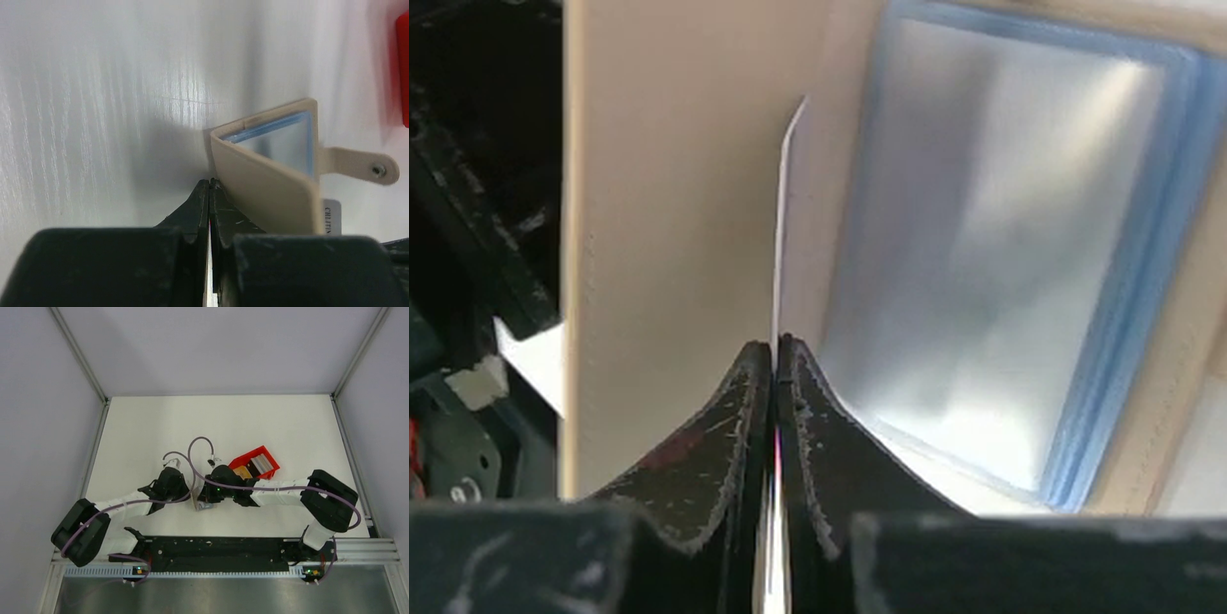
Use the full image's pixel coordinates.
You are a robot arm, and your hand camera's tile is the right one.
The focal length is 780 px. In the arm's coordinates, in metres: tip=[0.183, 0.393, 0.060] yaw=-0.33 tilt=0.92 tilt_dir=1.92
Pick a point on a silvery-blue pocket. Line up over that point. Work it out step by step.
Silvery-blue pocket: pixel (1014, 267)
Going straight down, the gripper lands at: (895, 309)
Gap right in the picture ≈ 0.027 m
Gap up in the picture ≈ 0.014 m
Picture right, in the arm's axes = (cos(yaw), sin(yaw)) = (cos(-0.33), sin(-0.33)) = (0.946, -0.324)
Picture up, in the arm's axes = (-sin(yaw), cos(yaw)) = (0.324, 0.946)
Move = gap right × picture right + gap up × picture up = 0.027 × (0.946, -0.324) + 0.014 × (0.324, 0.946) = (0.030, 0.004) m
New position = tip + move = (0.183, 0.393) + (0.030, 0.004) = (0.213, 0.397) m
Distance to move = √(0.030² + 0.004²) = 0.030 m
Lined up before moving (within 0.02 m)? 0.030 ≥ 0.02, so no
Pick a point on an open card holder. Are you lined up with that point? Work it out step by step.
Open card holder: pixel (689, 167)
Going straight down, the gripper lands at: (895, 309)
Gap right in the picture ≈ -0.011 m
Gap up in the picture ≈ 0.036 m
Picture right, in the arm's axes = (cos(yaw), sin(yaw)) = (cos(-0.33), sin(-0.33)) = (0.946, -0.324)
Picture up, in the arm's axes = (-sin(yaw), cos(yaw)) = (0.324, 0.946)
Move = gap right × picture right + gap up × picture up = -0.011 × (0.946, -0.324) + 0.036 × (0.324, 0.946) = (0.001, 0.038) m
New position = tip + move = (0.183, 0.393) + (0.001, 0.038) = (0.184, 0.431) m
Distance to move = √(0.001² + 0.038²) = 0.038 m
Lined up (within 0.02 m)? 0.038 ≥ 0.02, so no
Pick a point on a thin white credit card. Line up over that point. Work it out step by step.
Thin white credit card: pixel (783, 216)
Going straight down, the gripper lands at: (895, 309)
Gap right in the picture ≈ -0.013 m
Gap up in the picture ≈ 0.024 m
Picture right, in the arm's axes = (cos(yaw), sin(yaw)) = (cos(-0.33), sin(-0.33)) = (0.946, -0.324)
Picture up, in the arm's axes = (-sin(yaw), cos(yaw)) = (0.324, 0.946)
Move = gap right × picture right + gap up × picture up = -0.013 × (0.946, -0.324) + 0.024 × (0.324, 0.946) = (-0.005, 0.027) m
New position = tip + move = (0.183, 0.393) + (-0.005, 0.027) = (0.178, 0.420) m
Distance to move = √((-0.005)² + 0.027²) = 0.027 m
Lined up before moving (within 0.02 m)? 0.027 ≥ 0.02, so no
